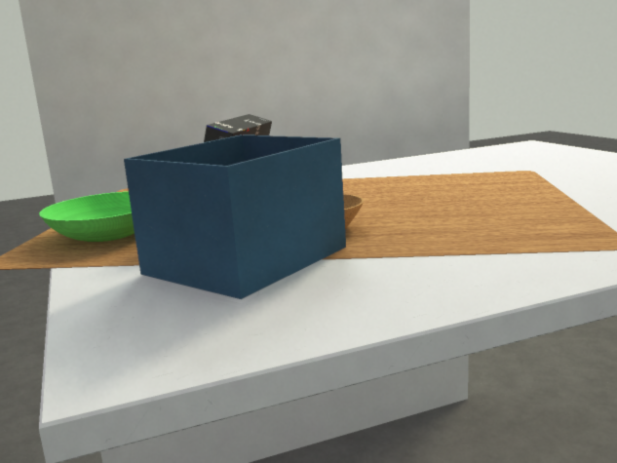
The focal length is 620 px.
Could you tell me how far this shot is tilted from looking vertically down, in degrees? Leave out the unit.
74
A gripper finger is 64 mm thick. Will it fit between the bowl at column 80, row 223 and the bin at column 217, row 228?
yep
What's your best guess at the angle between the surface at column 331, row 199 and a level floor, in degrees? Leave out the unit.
90
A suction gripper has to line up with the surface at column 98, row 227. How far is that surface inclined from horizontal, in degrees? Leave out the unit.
56
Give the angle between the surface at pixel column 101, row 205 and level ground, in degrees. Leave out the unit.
54
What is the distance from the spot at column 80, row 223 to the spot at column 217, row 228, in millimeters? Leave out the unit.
246
